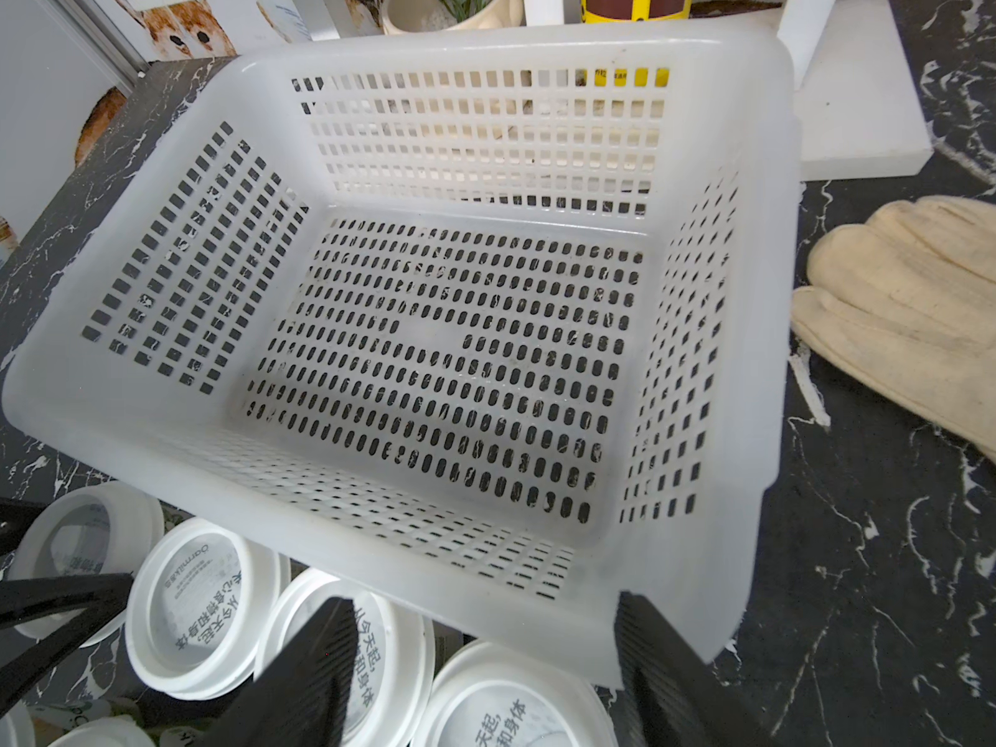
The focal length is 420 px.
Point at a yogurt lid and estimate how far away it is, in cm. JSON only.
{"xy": [502, 698], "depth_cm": 14.4}
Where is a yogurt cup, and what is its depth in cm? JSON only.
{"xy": [211, 579], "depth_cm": 18.8}
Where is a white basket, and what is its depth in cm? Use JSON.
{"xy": [514, 200], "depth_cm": 30.1}
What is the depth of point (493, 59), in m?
0.237
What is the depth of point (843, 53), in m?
0.288
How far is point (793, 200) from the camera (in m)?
0.154
